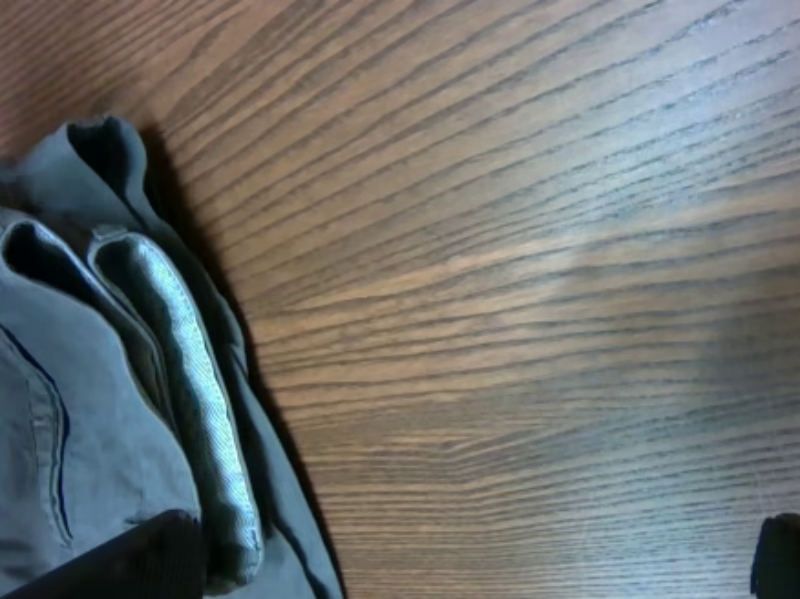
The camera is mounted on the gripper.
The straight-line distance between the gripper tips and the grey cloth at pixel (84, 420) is 0.283 m.
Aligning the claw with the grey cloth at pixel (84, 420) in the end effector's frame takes 0.199 m left and 0.095 m down.
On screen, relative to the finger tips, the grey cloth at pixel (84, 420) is higher.
